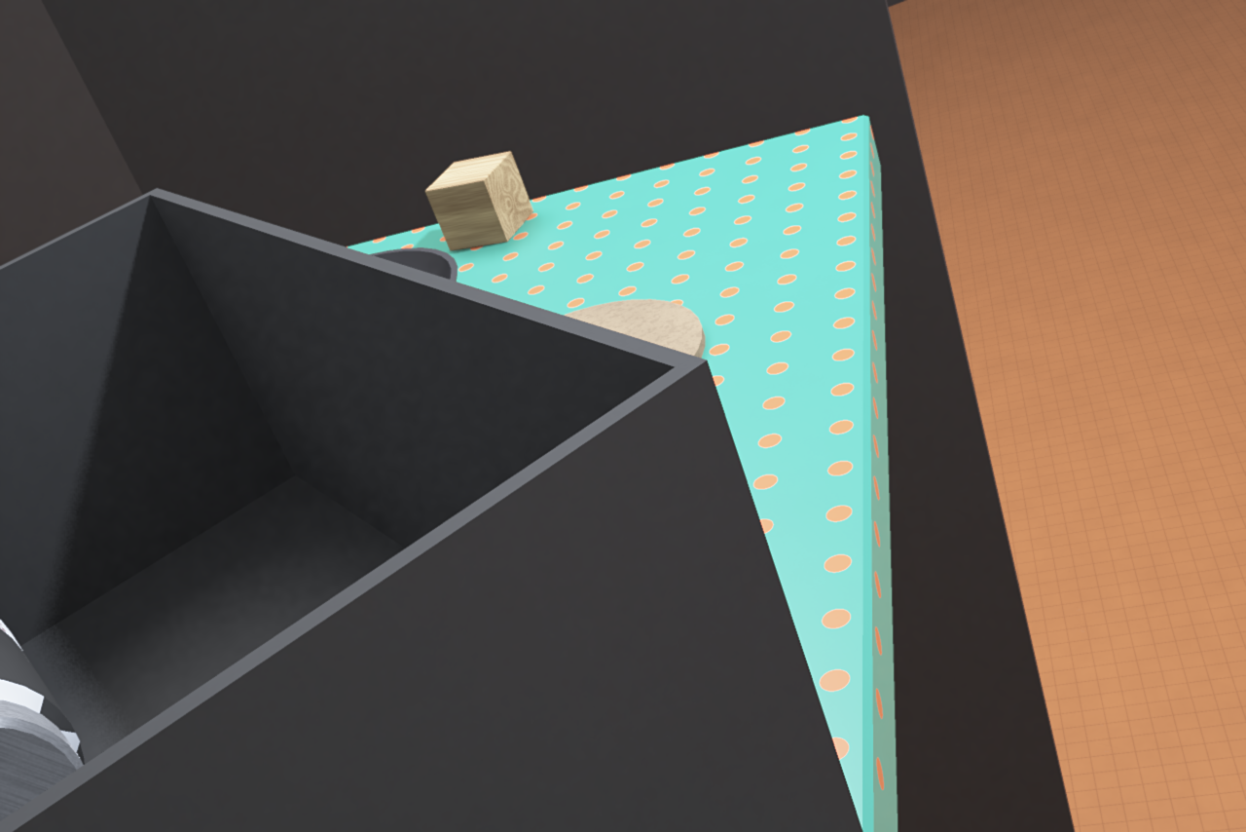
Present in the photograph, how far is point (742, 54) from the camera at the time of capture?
2.838ft

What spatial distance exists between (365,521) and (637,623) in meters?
0.25

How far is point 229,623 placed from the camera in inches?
17.53

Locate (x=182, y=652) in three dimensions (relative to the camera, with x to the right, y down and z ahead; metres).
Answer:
(-0.140, 0.075, 0.439)

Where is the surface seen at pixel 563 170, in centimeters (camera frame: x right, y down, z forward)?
(-4.0, -16.4, 92.4)

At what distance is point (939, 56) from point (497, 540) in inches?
139.12

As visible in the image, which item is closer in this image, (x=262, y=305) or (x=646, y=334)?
(x=262, y=305)

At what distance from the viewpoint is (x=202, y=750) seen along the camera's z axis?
0.20 meters

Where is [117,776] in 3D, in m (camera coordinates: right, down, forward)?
(-0.070, 0.050, 0.191)

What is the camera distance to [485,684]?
0.23m

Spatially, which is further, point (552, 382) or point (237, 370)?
point (237, 370)

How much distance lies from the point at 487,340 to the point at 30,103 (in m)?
3.86

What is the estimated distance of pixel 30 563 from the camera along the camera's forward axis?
47.2 cm

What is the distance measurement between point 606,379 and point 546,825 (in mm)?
82

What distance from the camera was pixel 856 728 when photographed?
0.32 metres

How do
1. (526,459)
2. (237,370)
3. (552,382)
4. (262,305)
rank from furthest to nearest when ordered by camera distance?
(237,370) → (262,305) → (526,459) → (552,382)

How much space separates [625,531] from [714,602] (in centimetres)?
2.7

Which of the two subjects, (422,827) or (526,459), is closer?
(422,827)

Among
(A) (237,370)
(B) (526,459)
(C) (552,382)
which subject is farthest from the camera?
(A) (237,370)

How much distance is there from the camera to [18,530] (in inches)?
18.38

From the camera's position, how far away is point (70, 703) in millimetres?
434

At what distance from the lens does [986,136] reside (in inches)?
117.61

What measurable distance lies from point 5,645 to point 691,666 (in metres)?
0.23
